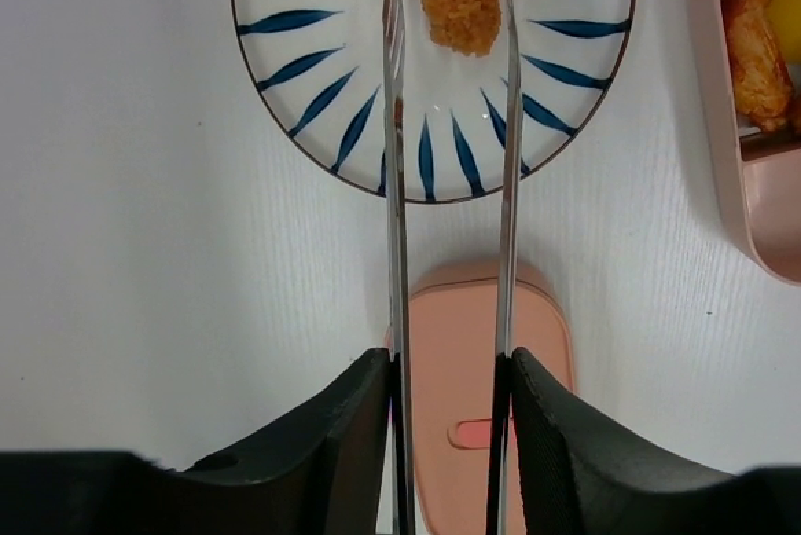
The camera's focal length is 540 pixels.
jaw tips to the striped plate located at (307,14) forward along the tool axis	21 cm
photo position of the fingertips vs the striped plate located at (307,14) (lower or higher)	Lower
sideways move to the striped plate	Left 8 cm
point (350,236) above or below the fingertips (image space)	Above
